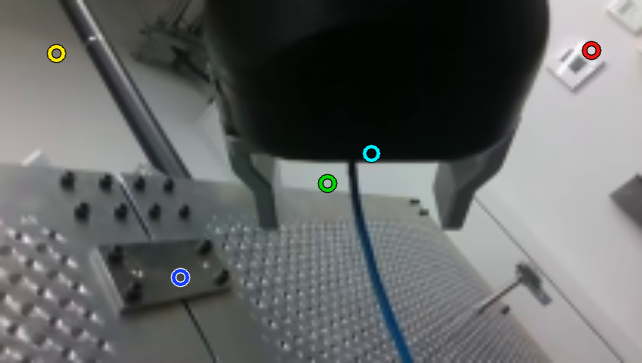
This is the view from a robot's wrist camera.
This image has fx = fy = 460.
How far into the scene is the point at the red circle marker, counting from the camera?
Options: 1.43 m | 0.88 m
1.43 m
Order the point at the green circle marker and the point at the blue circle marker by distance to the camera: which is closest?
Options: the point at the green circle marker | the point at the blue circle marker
the point at the blue circle marker
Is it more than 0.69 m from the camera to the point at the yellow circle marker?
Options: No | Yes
Yes
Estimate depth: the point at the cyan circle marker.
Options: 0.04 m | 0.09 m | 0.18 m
0.09 m
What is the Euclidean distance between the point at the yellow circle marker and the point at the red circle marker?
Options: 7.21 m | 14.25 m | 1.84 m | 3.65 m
1.84 m
